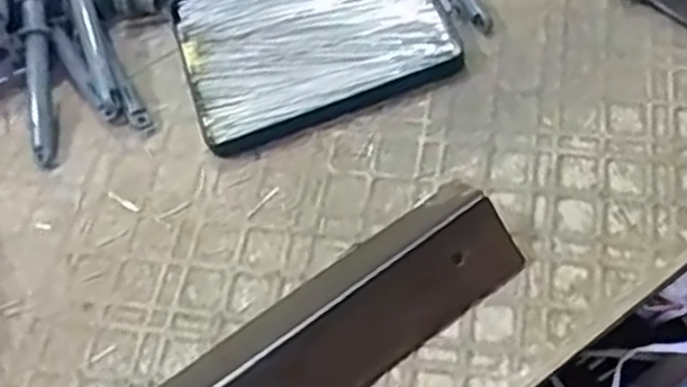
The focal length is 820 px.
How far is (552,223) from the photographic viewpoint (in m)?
0.34

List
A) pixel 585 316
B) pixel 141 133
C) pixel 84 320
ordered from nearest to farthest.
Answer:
pixel 585 316 → pixel 84 320 → pixel 141 133

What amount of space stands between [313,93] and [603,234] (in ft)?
0.48

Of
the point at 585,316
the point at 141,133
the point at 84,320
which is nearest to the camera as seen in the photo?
the point at 585,316

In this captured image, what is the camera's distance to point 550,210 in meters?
0.35

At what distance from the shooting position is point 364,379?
0.33 metres

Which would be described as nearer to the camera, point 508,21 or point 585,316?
point 585,316

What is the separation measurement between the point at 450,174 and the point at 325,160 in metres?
0.06

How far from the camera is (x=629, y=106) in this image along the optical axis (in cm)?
36.4

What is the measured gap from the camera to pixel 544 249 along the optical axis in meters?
0.34

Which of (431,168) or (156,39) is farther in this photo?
(156,39)

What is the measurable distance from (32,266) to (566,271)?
0.23 meters

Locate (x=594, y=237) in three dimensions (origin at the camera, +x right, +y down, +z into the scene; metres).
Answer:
(0.104, 0.018, 0.339)

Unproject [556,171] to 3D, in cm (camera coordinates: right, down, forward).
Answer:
(9.3, -1.0, 35.5)

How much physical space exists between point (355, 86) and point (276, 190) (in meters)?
0.06

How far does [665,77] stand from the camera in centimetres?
36.7

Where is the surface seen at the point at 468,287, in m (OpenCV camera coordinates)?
(0.049, 0.036, 0.325)

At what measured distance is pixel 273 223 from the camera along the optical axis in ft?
1.20

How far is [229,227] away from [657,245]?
0.18 metres

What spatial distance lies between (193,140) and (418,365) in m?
0.15

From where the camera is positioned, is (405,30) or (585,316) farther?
(405,30)

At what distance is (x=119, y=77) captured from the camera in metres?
0.41

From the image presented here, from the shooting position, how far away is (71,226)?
1.248 ft
